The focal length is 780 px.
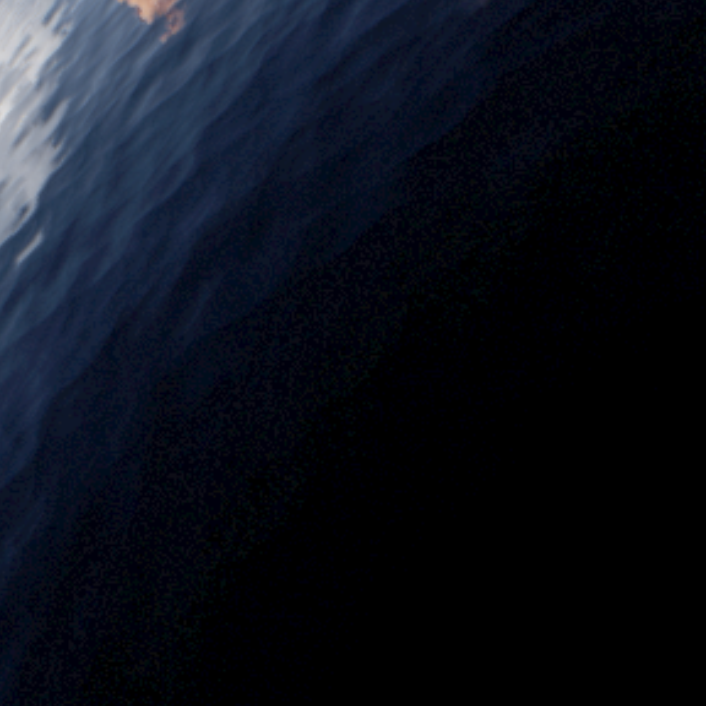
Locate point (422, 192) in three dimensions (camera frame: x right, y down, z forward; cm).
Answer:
(268, -635, 3494)

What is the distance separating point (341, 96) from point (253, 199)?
6.99 meters

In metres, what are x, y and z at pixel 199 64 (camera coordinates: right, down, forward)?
(-11.23, -19.77, 59.03)

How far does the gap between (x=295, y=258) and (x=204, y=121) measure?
1972cm

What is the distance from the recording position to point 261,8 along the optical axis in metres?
58.2

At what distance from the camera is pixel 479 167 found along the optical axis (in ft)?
111

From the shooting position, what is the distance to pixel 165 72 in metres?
62.6

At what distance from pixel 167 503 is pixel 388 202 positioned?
16.1m

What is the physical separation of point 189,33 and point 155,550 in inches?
1838

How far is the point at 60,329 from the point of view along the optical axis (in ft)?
156

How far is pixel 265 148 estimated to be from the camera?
150 ft

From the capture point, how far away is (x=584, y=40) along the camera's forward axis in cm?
3501

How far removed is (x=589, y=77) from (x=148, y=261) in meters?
24.8

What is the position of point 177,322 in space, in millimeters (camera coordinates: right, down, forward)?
(-9085, -1361, 40103)

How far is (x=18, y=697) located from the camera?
96.9ft

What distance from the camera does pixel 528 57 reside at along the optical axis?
36.5m

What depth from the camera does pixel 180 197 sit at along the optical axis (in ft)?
159
